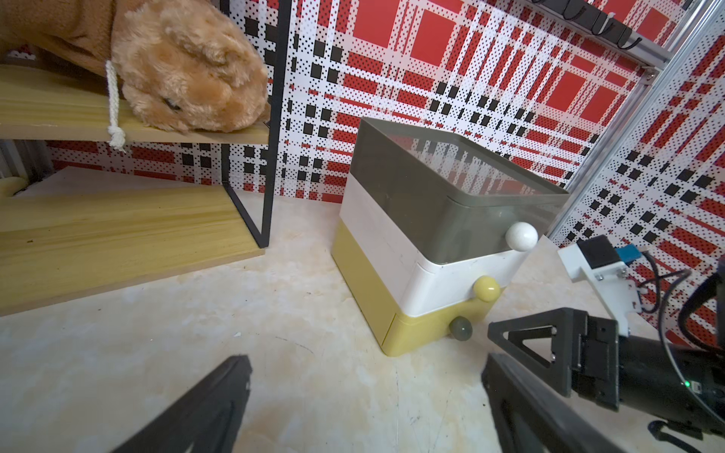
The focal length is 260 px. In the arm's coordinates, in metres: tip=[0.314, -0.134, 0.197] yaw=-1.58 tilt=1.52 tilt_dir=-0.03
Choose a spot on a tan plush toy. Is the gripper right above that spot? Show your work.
Tan plush toy: pixel (190, 68)
Going straight down, the gripper lands: below the picture
Offset right in the picture ≈ -0.159 m
Offset up in the picture ≈ 0.177 m
Picture right, in the arm's axes = (cos(yaw), sin(yaw)) = (cos(-1.58), sin(-1.58)) = (-0.009, -1.000)
Picture up, in the arm's axes = (-sin(yaw), cos(yaw)) = (1.000, -0.009)
Move = offset right × picture right + offset up × picture up = -0.159 × (-0.009, -1.000) + 0.177 × (1.000, -0.009) = (0.178, 0.157) m
New position = tip + move = (0.314, -0.134) + (0.178, 0.157) = (0.492, 0.023) m
Length of the move = √(0.178² + 0.157²) = 0.237 m
Lined up (within 0.02 m)? 0.237 ≥ 0.02, so no
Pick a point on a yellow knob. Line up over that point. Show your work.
Yellow knob: pixel (487, 290)
Going straight down, the gripper lands: below the picture
Offset right in the picture ≈ 0.165 m
Offset up in the picture ≈ 0.160 m
Picture right, in the arm's axes = (cos(yaw), sin(yaw)) = (cos(-1.58), sin(-1.58)) = (-0.009, -1.000)
Picture up, in the arm's axes = (-sin(yaw), cos(yaw)) = (1.000, -0.009)
Move = offset right × picture right + offset up × picture up = 0.165 × (-0.009, -1.000) + 0.160 × (1.000, -0.009) = (0.159, -0.166) m
New position = tip + move = (0.314, -0.134) + (0.159, -0.166) = (0.473, -0.300) m
Length of the move = √(0.159² + (-0.166)²) = 0.230 m
Lined up to begin with (within 0.02 m)? 0.230 ≥ 0.02, so no
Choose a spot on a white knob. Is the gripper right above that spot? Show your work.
White knob: pixel (522, 236)
Going straight down, the gripper lands: below the picture
Offset right in the picture ≈ 0.163 m
Offset up in the picture ≈ 0.157 m
Picture right, in the arm's axes = (cos(yaw), sin(yaw)) = (cos(-1.58), sin(-1.58)) = (-0.009, -1.000)
Picture up, in the arm's axes = (-sin(yaw), cos(yaw)) = (1.000, -0.009)
Move = offset right × picture right + offset up × picture up = 0.163 × (-0.009, -1.000) + 0.157 × (1.000, -0.009) = (0.156, -0.164) m
New position = tip + move = (0.314, -0.134) + (0.156, -0.164) = (0.470, -0.298) m
Length of the move = √(0.156² + (-0.164)²) = 0.226 m
Lined up (within 0.02 m)? 0.226 ≥ 0.02, so no
